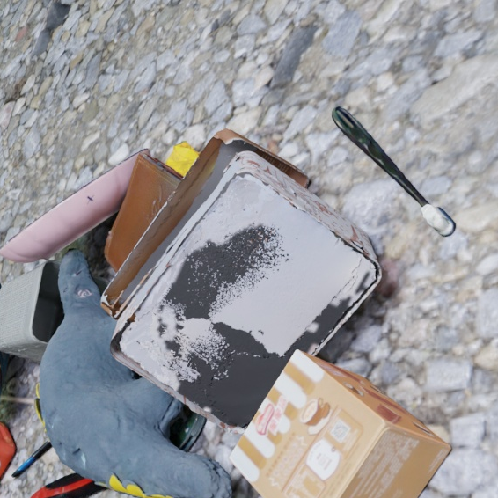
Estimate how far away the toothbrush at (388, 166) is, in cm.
62.5
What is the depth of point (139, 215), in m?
0.745
